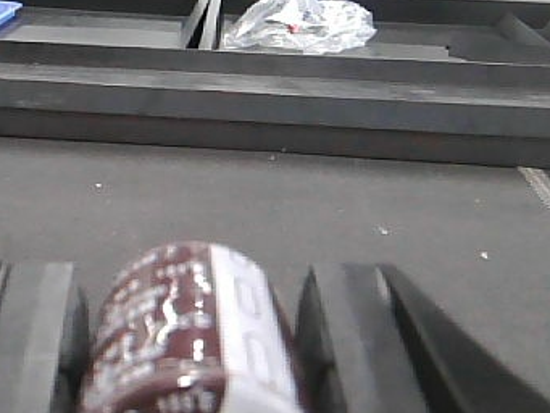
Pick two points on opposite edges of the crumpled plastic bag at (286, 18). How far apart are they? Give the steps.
Real size ≈ 25.7 cm
Opposite edges: (240, 16), (372, 24)
Apparent size = sqrt((372 - 240)^2 + (24 - 16)^2) = 132 px
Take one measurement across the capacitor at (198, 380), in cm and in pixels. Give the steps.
Real size ≈ 2.5 cm
Opposite edges: (81, 380), (300, 380)
Apparent size = 300 - 81 = 219 px
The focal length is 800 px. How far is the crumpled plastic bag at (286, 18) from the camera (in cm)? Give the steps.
Distance = focal length * real size / apparent size = 800 * 25.7 / 132 = 155.8 cm
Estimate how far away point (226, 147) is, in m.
0.94
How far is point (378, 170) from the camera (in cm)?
89.6
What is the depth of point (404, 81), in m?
1.14
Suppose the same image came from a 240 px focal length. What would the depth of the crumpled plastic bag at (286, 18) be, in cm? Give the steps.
Distance = focal length * real size / apparent size = 240 * 25.7 / 132 = 46.7 cm
